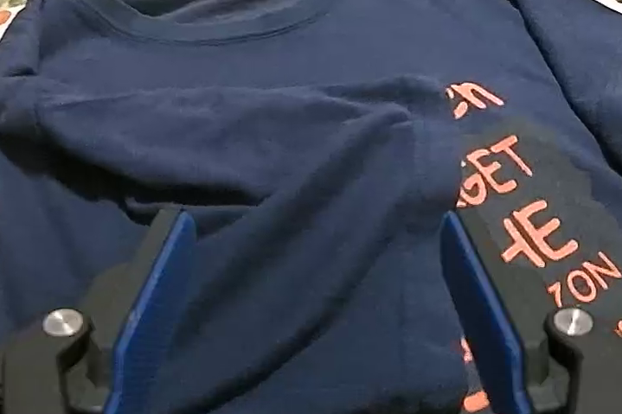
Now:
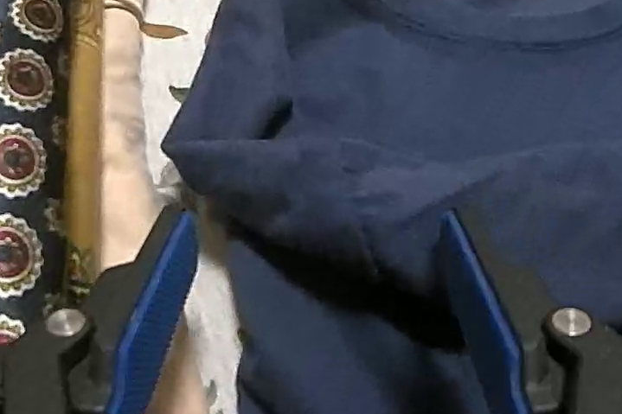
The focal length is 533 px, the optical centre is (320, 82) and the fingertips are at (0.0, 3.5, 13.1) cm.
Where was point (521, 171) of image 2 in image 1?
[154, 98]
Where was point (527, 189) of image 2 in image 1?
[154, 105]
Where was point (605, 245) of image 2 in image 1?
[208, 143]
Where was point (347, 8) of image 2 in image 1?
[86, 27]
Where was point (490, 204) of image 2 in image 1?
[127, 110]
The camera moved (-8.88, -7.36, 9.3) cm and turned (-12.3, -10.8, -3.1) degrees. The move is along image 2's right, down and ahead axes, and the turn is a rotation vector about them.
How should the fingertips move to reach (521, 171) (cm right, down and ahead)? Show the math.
Same point in image 1: (154, 98)
Lens distortion: too large to triangulate
Estimated depth ≈ 15.3 cm
Right of the camera ≈ 6.1 cm
Down from the camera ≈ 2.7 cm
Offset = (right, down, depth) - fingertips = (6.1, 2.7, 15.3) - (0.0, 3.5, 13.1) = (6.1, -0.8, 2.2) cm
Between the fingers? no
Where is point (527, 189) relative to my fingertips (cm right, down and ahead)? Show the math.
Same point in image 1: (154, 105)
Lens distortion: too large to triangulate
Estimated depth ≈ 14.8 cm
Right of the camera ≈ 6.2 cm
Down from the camera ≈ 3.2 cm
Offset = (right, down, depth) - fingertips = (6.2, 3.2, 14.8) - (0.0, 3.5, 13.1) = (6.2, -0.3, 1.7) cm
Between the fingers? no
